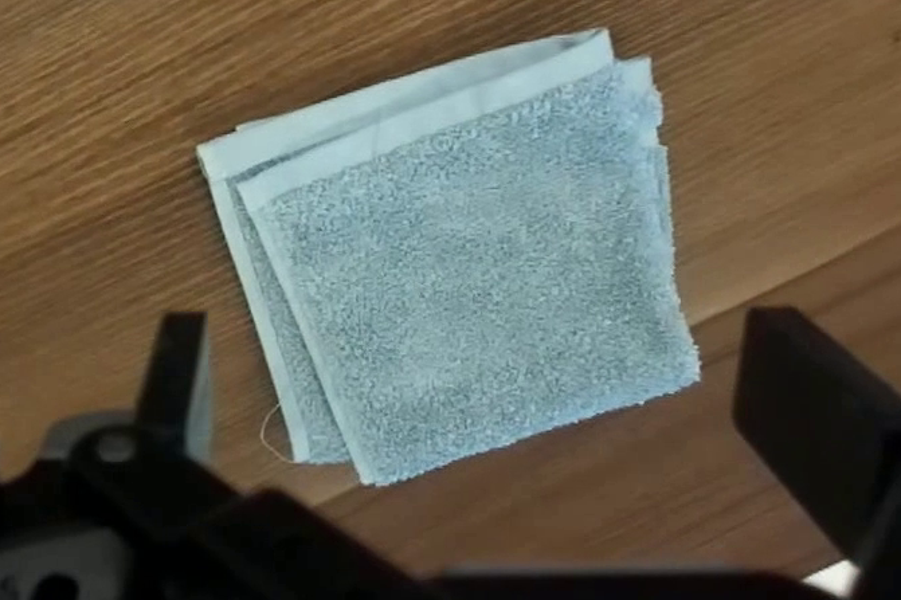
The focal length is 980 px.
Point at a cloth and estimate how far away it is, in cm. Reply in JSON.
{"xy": [489, 275], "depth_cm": 42.7}
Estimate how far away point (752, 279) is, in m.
0.461
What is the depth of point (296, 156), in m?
0.406
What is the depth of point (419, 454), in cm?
44.4
